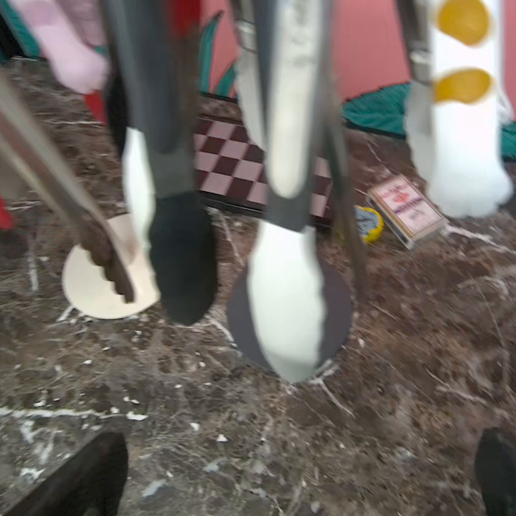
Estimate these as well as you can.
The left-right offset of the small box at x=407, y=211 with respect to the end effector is 14.0 centimetres to the right.
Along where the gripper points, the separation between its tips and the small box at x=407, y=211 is 36.4 centimetres.
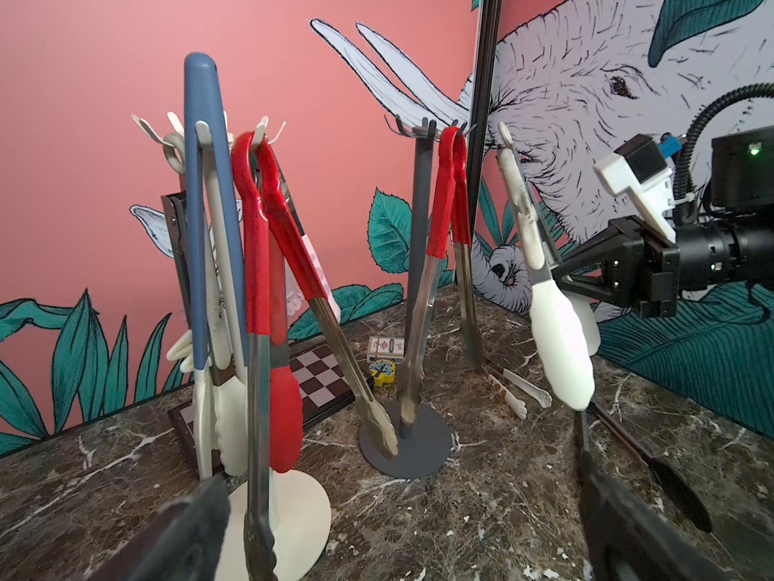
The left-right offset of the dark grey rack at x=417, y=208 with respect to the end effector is 2.0 centimetres to the right.
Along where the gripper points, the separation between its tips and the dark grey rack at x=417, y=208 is 32.7 centimetres.
